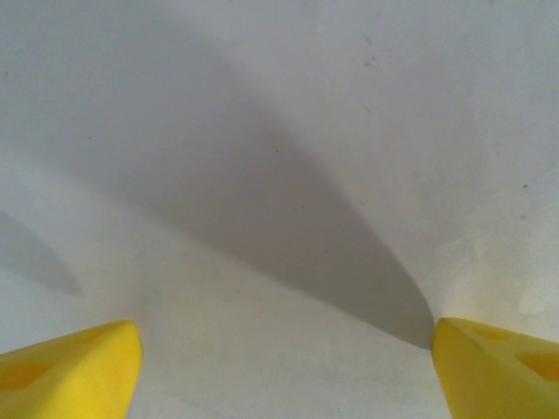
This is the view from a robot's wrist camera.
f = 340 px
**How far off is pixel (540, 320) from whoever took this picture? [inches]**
~3.5 inches

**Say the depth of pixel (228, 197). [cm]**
~9.1 centimetres

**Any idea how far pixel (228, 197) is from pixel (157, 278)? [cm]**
~3.3 centimetres

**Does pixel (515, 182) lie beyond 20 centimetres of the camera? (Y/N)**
N

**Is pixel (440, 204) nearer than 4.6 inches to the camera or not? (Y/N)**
Y

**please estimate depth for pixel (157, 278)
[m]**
~0.099 metres

